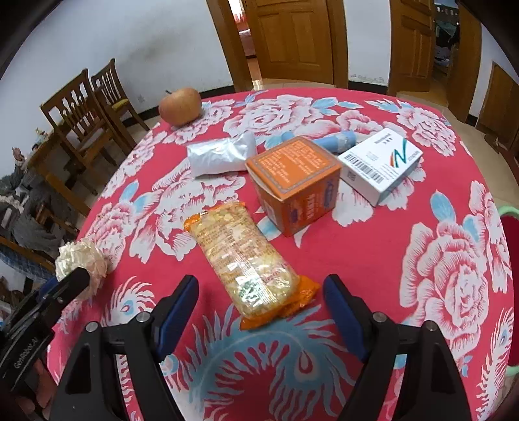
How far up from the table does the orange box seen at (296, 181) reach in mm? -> 45 millimeters
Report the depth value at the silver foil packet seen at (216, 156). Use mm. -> 173 millimeters
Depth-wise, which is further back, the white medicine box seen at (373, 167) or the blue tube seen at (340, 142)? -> The blue tube
